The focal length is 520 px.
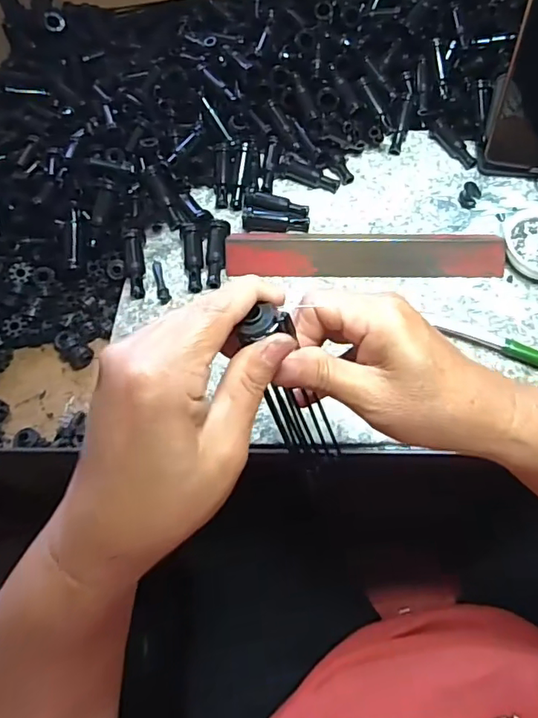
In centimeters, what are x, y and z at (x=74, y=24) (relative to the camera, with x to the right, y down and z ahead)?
(-26.4, -45.6, 65.4)

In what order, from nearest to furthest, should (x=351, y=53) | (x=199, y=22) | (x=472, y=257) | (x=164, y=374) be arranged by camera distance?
1. (x=164, y=374)
2. (x=472, y=257)
3. (x=351, y=53)
4. (x=199, y=22)

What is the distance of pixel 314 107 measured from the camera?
505mm

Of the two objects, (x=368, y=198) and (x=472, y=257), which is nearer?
(x=472, y=257)

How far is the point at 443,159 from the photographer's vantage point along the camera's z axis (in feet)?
1.735

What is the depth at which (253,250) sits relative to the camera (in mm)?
483

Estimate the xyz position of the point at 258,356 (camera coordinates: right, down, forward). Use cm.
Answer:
(-0.3, -0.4, 23.1)

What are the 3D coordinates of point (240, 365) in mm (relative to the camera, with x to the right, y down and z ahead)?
(-11, 0, 231)

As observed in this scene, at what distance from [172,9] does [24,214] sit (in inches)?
15.25

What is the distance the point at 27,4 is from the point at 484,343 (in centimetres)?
77.0

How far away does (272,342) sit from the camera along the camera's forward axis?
0.231 meters

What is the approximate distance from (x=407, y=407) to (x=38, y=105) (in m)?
0.630

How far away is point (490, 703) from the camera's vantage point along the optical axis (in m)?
0.316

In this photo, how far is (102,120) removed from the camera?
21.35 inches

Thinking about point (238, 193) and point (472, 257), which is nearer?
point (472, 257)

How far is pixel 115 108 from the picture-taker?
21.13 inches

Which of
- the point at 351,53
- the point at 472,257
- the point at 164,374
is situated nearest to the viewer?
the point at 164,374

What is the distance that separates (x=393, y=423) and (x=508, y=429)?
5.7 cm

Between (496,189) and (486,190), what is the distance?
11 millimetres

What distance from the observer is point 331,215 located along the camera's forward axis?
516 millimetres

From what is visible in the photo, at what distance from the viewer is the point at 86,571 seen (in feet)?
0.735

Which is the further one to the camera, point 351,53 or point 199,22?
point 199,22

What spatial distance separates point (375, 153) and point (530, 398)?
0.377 m
